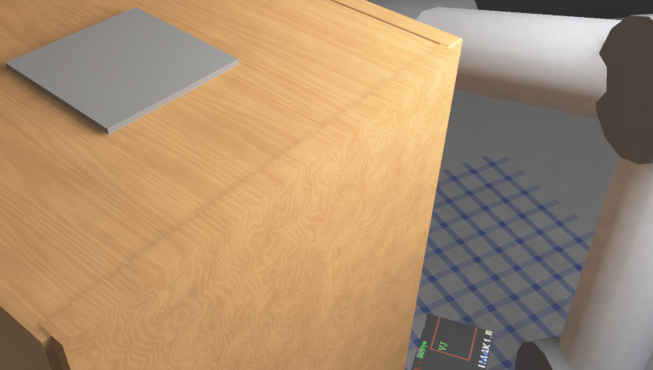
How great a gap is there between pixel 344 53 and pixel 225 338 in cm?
15.6

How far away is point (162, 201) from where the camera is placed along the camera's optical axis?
11.19 inches

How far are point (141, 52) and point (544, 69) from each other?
0.348 meters

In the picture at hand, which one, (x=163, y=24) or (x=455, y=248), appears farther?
(x=455, y=248)

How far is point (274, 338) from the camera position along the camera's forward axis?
1.155 ft

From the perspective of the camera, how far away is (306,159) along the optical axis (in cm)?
30.6

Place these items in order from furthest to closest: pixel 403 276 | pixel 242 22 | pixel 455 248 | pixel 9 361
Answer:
pixel 455 248 → pixel 403 276 → pixel 242 22 → pixel 9 361

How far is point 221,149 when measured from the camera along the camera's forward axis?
31.0 centimetres

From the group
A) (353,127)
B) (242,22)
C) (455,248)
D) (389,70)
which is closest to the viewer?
(353,127)

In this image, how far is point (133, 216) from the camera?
277 mm

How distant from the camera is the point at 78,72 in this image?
345 millimetres

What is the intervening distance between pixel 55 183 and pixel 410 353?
693mm

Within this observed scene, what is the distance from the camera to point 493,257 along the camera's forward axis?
104.5 cm

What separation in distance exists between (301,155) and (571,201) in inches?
90.28

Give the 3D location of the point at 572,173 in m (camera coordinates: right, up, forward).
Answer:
(0.865, 0.042, 2.558)

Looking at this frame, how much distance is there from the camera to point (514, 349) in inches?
36.39

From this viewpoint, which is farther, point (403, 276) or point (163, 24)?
point (403, 276)

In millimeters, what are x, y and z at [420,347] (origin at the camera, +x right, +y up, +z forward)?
(83, -144, 644)

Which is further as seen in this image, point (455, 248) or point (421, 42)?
point (455, 248)

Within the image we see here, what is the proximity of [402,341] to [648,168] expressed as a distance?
219 millimetres

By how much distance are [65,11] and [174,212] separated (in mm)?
179

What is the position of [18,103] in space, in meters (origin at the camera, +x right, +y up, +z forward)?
(-0.140, 0.037, 0.330)

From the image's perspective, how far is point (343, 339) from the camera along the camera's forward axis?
42.7 cm
